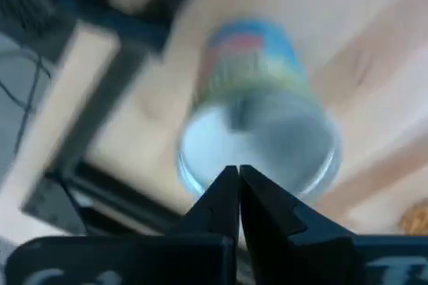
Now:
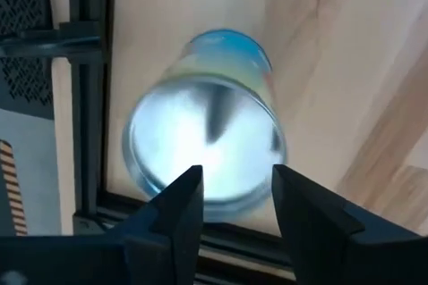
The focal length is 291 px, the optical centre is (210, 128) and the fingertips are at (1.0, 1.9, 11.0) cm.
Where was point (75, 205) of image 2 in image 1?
[46, 165]
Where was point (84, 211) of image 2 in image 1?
[57, 174]
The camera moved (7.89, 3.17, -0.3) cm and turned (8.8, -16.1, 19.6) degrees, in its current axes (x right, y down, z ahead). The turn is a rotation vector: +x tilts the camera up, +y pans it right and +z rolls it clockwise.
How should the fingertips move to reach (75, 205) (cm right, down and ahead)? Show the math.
Match in image 1: (46, 165)
Lens distortion: small
Without the rotation = (46, 165) rotated by (-8.8, 16.1, -19.6) degrees = (162, 242)
Parallax in x = 162 - 75 = 87 px
Pixels from centre = 162 - 210 = -48 px
Depth = (focal length * move right - pixels from centre * move ahead) / parallax = (291 * 7.89 - (-48) * (-0.3)) / 87 = (2295.99 - 14.4) / 87 = 2281.59 / 87 = 26.2 cm
Right of the camera = (x - centre x) * depth / focal length = (75 - 210) * 26.2 / 291 = -12.2 cm
Down from the camera = (y - centre y) * depth / focal length = (205 - 128) * 26.2 / 291 = 6.9 cm
Offset = (right, down, depth) - fingertips = (-12.2, 6.9, 26.2) - (1.0, 1.9, 11.0) = (-13.2, 5.0, 15.2) cm
Between the fingers? no
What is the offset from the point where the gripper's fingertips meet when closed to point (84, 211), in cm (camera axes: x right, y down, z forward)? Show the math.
Match in image 1: (57, 174)
Lens distortion: small
Without the rotation = (57, 174) rotated by (-8.8, 16.1, -19.6) degrees = (174, 248)
Parallax in x = 174 - 84 = 90 px
Pixels from centre = 174 - 210 = -36 px
Depth = (focal length * move right - pixels from centre * move ahead) / parallax = (291 * 7.89 - (-36) * (-0.3)) / 90 = (2295.99 - 10.8) / 90 = 2285.19 / 90 = 25.4 cm
Right of the camera = (x - centre x) * depth / focal length = (84 - 210) * 25.4 / 291 = -11.0 cm
Down from the camera = (y - centre y) * depth / focal length = (211 - 128) * 25.4 / 291 = 7.2 cm
Offset = (right, down, depth) - fingertips = (-11.0, 7.2, 25.4) - (1.0, 1.9, 11.0) = (-12.0, 5.3, 14.4) cm
Between the fingers? no
